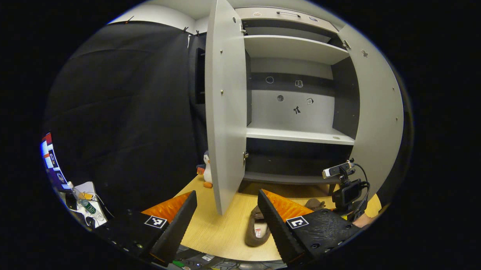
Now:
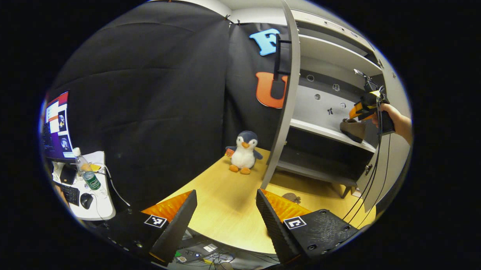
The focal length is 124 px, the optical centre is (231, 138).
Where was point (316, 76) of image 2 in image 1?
[275, 76]
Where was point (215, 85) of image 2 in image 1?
[180, 104]
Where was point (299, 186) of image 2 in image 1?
[277, 192]
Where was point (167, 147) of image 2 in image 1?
[146, 172]
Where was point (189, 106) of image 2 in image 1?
[158, 129]
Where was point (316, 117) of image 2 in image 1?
[281, 120]
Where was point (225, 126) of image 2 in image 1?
[198, 144]
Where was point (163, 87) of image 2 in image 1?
[130, 115]
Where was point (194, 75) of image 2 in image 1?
[157, 98]
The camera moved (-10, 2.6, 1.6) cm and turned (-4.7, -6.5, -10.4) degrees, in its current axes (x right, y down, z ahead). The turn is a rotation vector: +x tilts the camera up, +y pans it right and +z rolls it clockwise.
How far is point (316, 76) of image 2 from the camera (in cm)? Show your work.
Match in image 1: (275, 76)
Lens distortion: too large to triangulate
Depth by eye ≈ 47.1 cm
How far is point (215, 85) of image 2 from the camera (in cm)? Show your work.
Match in image 1: (180, 104)
Lens distortion: too large to triangulate
Depth by eye ≈ 79.8 cm
